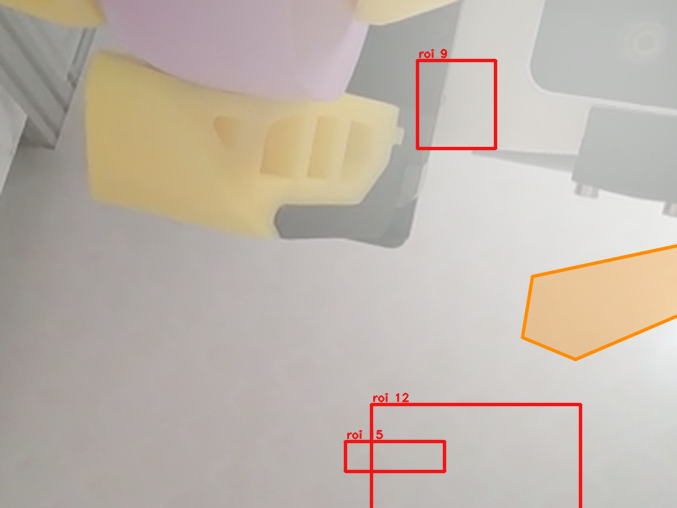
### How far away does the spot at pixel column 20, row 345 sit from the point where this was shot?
About 0.682 meters.

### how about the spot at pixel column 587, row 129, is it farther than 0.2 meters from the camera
No.

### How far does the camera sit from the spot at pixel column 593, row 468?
About 0.617 meters.

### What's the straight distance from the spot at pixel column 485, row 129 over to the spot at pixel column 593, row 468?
About 0.506 meters.

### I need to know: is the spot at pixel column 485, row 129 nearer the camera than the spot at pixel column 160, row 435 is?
Yes.

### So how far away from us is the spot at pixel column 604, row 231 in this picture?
About 0.682 meters.

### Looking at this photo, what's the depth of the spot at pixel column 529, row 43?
About 0.157 meters.

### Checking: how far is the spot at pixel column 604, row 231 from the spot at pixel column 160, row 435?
About 0.420 meters.

